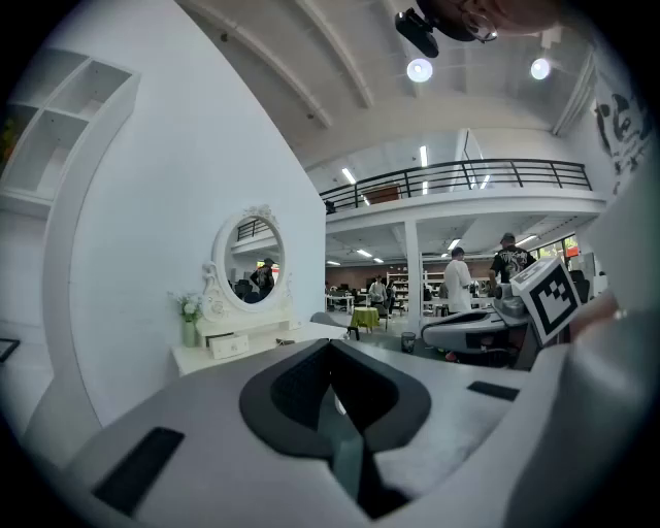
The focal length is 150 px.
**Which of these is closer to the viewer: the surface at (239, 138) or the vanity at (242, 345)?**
The closer one is the vanity at (242, 345).

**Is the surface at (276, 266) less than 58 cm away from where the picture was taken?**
Nope

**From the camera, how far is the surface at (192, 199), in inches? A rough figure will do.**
Around 25 in.

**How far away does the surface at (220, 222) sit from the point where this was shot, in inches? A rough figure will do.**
It's about 31 in away.

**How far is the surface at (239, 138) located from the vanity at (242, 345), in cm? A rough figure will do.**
About 130 cm apart.

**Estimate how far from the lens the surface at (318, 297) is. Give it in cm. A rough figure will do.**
Around 160 cm.

